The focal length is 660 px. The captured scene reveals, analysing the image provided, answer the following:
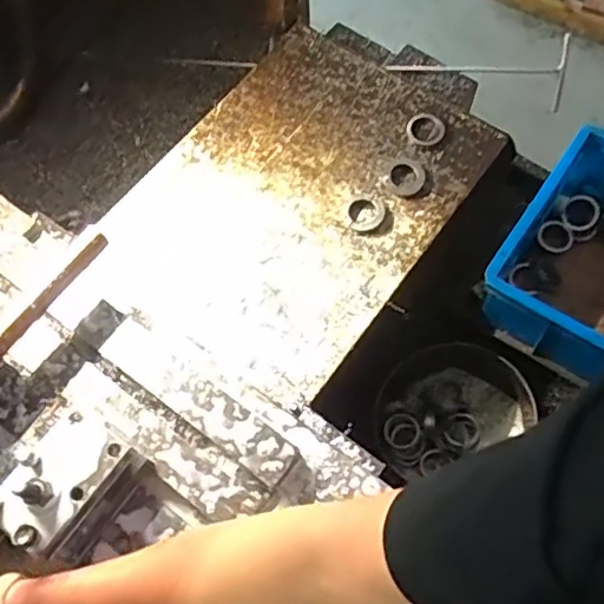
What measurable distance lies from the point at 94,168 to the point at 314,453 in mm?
673

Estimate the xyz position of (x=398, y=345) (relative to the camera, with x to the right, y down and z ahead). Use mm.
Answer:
(123, 55, 835)

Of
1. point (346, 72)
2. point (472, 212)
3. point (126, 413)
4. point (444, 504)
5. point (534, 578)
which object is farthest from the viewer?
point (472, 212)

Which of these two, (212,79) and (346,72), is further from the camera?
(212,79)

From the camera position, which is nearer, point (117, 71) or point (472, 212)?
point (472, 212)

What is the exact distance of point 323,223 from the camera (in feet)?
2.42

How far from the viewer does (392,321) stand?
82.1 cm

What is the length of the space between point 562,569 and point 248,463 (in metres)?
0.33

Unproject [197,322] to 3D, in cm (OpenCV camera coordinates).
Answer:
(-11.0, 2.2, 70.5)

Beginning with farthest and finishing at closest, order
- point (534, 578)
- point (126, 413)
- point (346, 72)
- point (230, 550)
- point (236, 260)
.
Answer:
1. point (346, 72)
2. point (236, 260)
3. point (126, 413)
4. point (230, 550)
5. point (534, 578)

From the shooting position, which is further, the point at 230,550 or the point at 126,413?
the point at 126,413

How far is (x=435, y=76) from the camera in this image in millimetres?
847

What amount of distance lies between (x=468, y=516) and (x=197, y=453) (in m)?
0.32

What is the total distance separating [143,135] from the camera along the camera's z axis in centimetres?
105.8

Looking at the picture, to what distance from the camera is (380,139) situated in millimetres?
777

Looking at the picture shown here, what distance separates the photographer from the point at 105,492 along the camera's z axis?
1.794 feet

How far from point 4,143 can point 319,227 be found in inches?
20.63

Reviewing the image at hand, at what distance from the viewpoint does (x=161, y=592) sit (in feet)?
1.38

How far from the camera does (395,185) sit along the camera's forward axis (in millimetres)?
739

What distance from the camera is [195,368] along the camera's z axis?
2.004ft

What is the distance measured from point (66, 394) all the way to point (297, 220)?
0.31 m

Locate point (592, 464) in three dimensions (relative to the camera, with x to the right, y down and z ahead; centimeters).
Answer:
(11.5, 6.4, 25.7)

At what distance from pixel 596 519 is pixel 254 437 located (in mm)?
349
